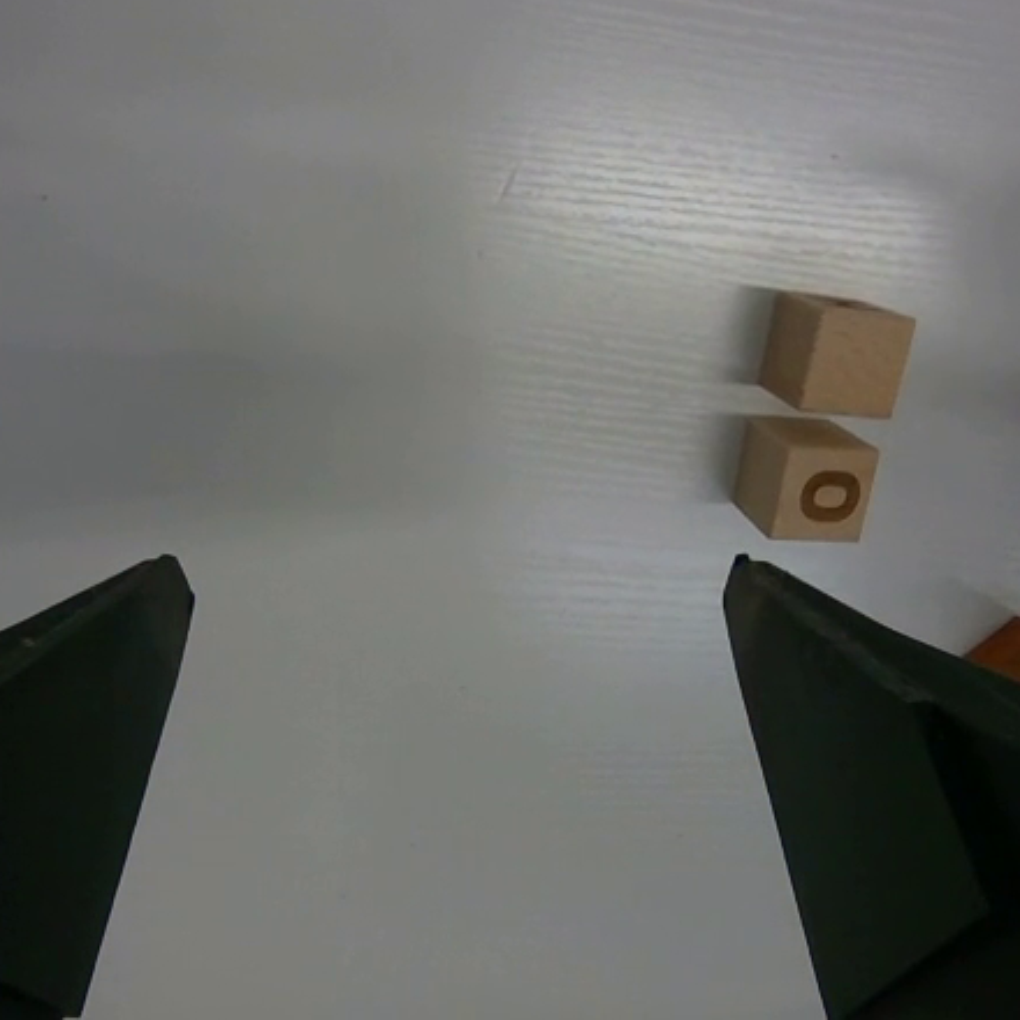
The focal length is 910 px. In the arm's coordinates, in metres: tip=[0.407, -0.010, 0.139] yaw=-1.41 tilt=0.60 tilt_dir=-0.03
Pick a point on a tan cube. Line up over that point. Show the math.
Tan cube: at (805, 474)
Going straight down, the gripper lands at: (415, 406)
Offset right in the picture ≈ 0.111 m
Offset up in the picture ≈ -0.019 m
Picture right, in the arm's axes = (cos(yaw), sin(yaw)) = (cos(-1.41), sin(-1.41)) = (0.160, -0.987)
Picture up, in the arm's axes = (-sin(yaw), cos(yaw)) = (0.987, 0.160)
Move = offset right * picture right + offset up * picture up = 0.111 * (0.160, -0.987) + (-0.019) * (0.987, 0.160) = (-0.001, -0.113) m
Goal = tip + move = (0.407, -0.010) + (-0.001, -0.113) = (0.406, -0.123) m
Distance to move = sqrt((-0.001)^2 + (-0.113)^2) = 0.113 m
Lined up to begin with (within 0.02 m)? 0.113 >= 0.02, so no
